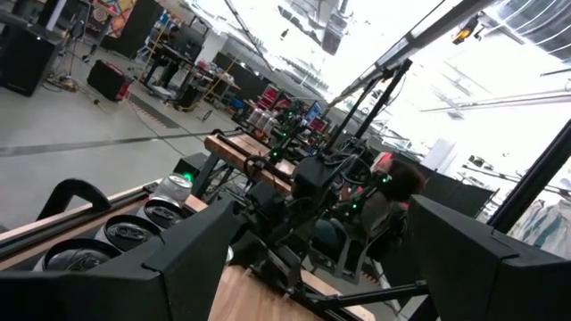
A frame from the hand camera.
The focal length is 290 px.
Could you work out the full three-part move from my fingertips to the can at [128, 230]? Answer in cm. Just the number. Use signs: + is left and down and forward.
15.6, 9.3, 12.9
